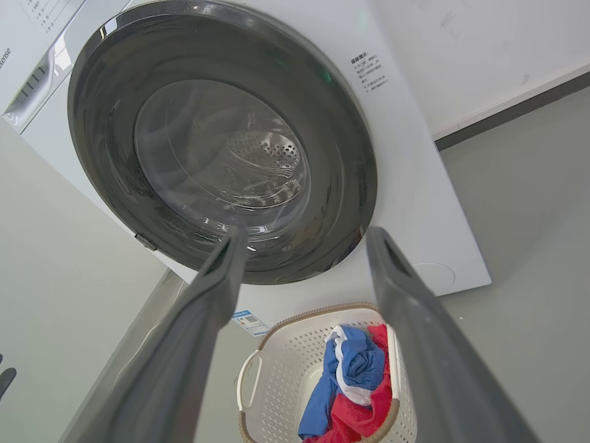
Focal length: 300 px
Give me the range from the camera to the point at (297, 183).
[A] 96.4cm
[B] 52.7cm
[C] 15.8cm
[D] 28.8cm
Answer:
[B]
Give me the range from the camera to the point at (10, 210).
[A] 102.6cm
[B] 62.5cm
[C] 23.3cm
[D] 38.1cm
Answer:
[A]
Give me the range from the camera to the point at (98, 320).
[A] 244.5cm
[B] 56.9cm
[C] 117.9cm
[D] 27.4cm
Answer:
[C]
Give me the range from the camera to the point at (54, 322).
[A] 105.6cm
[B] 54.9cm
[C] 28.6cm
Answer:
[A]
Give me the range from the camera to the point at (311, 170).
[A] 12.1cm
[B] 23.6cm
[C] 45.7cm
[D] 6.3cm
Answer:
[C]
